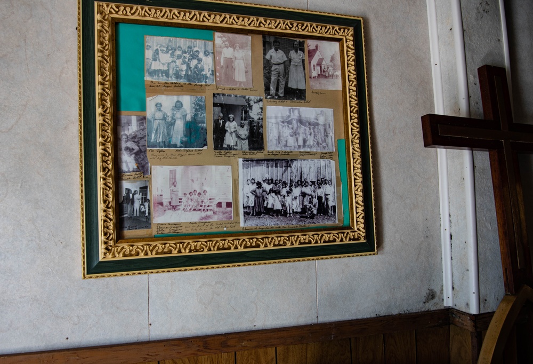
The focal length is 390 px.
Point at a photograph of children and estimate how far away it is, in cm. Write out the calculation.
Position in the image: (287, 192)
Endpoints: (240, 191), (336, 192)
Span in the image = sqrt((336 - 240)^2 + (192 - 191)^2) = 96 px
Physical span: about 22.0 cm
Distance from the camera = focal length * physical span / span in the image = 390 * 22.0 / 96 = 89.4 cm
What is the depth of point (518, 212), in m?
0.888
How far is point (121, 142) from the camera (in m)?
0.821
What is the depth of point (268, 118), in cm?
90.6
